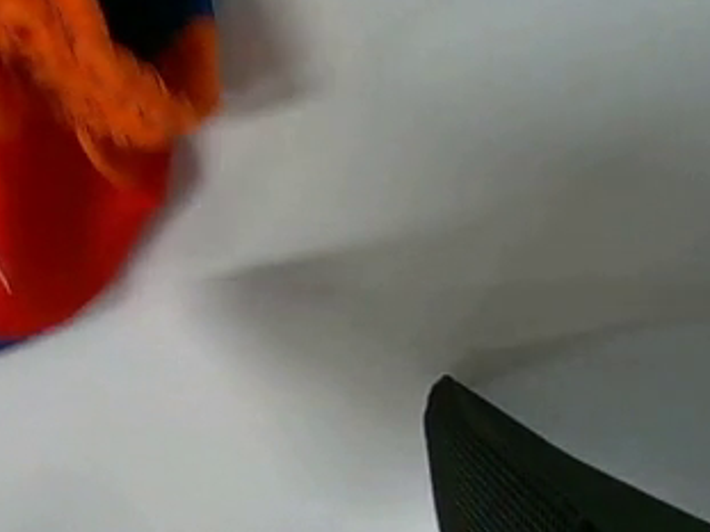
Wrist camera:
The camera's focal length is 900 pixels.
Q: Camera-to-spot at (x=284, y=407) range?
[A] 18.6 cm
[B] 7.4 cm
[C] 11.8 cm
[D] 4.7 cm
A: A
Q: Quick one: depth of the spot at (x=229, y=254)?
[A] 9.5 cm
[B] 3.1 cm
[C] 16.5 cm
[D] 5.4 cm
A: C
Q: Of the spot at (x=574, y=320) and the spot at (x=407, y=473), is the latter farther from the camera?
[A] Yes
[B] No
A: A
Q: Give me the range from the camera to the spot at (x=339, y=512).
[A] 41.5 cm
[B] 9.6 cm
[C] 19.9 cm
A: C
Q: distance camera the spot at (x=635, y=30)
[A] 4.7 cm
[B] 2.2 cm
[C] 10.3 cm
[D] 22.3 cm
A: C
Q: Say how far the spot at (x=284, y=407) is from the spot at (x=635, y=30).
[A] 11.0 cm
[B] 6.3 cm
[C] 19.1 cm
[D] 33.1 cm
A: A
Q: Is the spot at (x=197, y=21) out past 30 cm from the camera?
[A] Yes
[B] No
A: B
